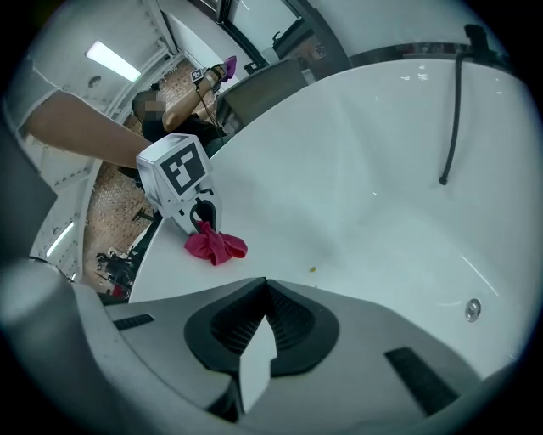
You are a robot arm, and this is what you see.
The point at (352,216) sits 40.5 cm from the camera.
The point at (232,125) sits 60.0 cm from the camera.
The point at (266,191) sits 36.2 cm from the camera.
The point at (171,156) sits 11.9 cm from the camera.
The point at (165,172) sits 11.9 cm from the camera.
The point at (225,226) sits 35.1 cm from the camera.
